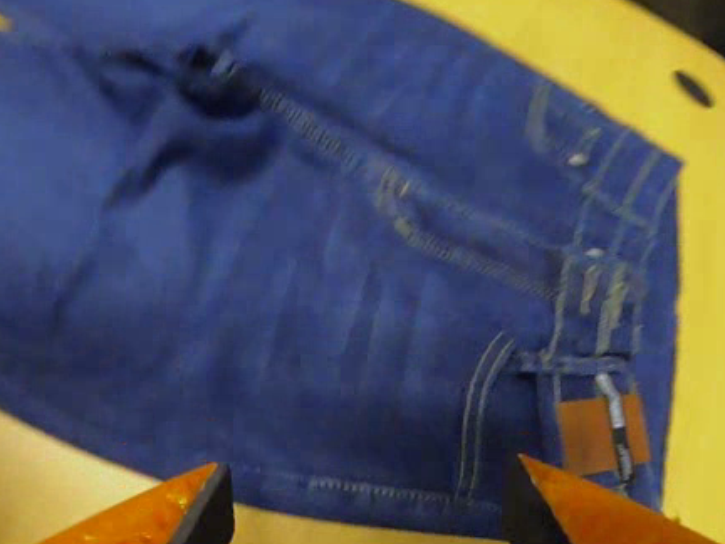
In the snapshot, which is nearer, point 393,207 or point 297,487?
point 297,487

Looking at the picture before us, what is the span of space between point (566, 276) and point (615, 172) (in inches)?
4.52

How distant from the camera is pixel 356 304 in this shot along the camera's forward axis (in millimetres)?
247

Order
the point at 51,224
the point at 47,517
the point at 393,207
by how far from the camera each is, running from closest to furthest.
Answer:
the point at 47,517 < the point at 51,224 < the point at 393,207

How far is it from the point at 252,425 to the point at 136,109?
18.1 cm

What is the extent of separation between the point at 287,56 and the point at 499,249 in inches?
7.29

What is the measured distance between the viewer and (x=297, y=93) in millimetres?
297

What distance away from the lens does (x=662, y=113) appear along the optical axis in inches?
16.28

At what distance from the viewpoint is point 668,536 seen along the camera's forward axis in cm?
8.9

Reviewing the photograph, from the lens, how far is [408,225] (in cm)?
27.2

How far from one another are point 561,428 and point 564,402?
0.015m

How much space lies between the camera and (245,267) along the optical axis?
240 mm

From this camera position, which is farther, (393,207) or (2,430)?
(393,207)

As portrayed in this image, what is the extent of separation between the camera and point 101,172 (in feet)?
0.783

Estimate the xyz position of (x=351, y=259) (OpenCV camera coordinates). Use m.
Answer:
(-0.005, -0.007, 0.255)

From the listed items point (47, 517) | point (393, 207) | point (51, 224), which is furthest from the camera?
point (393, 207)

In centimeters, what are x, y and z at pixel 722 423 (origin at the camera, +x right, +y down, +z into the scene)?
(22.0, 10.9, 27.2)

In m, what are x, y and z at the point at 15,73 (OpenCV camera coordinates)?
(-0.207, -0.131, 0.257)

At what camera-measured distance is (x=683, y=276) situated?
1.051ft

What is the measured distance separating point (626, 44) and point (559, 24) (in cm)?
8.3

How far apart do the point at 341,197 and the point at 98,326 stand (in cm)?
13.5

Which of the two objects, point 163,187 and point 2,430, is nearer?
point 2,430

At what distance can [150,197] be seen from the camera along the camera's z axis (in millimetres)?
239
